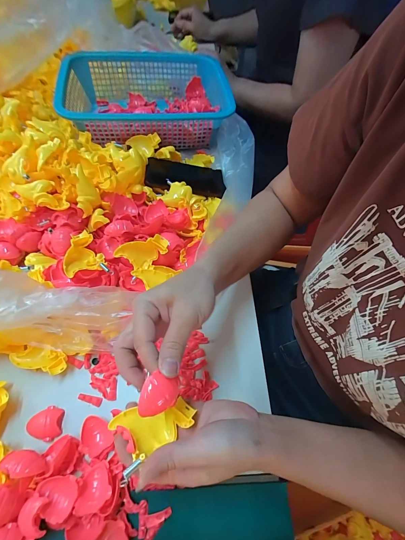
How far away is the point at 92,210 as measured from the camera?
0.427 meters

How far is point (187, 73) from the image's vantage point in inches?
26.18

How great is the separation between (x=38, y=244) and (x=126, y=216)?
14.6 cm

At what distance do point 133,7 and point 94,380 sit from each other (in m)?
1.116

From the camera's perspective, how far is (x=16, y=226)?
0.408 m

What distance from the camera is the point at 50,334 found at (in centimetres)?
31.8

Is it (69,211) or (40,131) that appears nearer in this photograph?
(69,211)

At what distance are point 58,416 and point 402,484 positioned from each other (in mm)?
377

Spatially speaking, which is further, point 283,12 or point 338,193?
point 283,12

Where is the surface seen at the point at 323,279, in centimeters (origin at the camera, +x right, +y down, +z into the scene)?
(13.4, 1.3, 27.9)

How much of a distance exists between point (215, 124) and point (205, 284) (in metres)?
0.434

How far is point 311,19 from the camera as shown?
1.826 ft

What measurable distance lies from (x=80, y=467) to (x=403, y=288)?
39.4 cm

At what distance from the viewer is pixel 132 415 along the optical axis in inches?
9.24

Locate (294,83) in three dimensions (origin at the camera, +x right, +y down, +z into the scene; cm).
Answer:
(21.9, -43.4, 64.7)

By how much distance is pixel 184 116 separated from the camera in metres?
0.515

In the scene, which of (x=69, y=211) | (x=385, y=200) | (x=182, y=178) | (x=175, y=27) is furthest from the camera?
(x=175, y=27)

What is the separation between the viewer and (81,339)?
318mm

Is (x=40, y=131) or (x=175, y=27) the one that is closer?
(x=40, y=131)

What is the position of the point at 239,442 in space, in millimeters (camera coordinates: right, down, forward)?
(32, 149, 201)

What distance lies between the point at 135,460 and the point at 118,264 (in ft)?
0.888

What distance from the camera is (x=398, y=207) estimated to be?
0.216 metres

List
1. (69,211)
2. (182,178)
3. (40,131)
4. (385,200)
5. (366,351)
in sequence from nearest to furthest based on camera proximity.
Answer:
(385,200), (366,351), (69,211), (40,131), (182,178)
